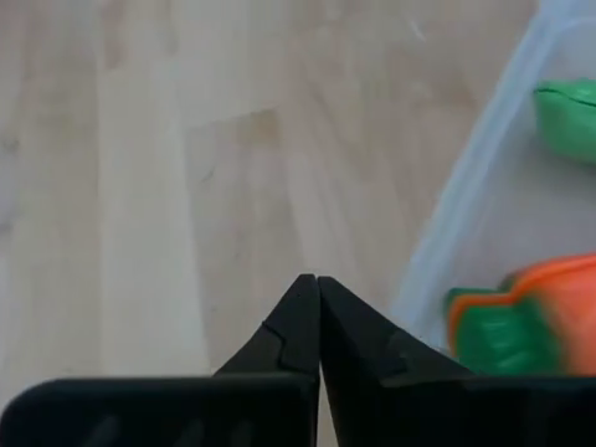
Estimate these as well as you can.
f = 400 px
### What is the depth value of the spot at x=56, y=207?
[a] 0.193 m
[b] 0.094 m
[a] 0.193 m

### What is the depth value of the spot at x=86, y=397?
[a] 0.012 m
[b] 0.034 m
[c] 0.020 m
[b] 0.034 m

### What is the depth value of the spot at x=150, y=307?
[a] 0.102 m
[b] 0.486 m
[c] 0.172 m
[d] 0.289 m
[c] 0.172 m

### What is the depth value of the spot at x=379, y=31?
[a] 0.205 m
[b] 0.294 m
[a] 0.205 m

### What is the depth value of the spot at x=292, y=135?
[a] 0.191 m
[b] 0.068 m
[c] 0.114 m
[a] 0.191 m

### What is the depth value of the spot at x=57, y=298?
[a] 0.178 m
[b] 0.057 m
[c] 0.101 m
[a] 0.178 m

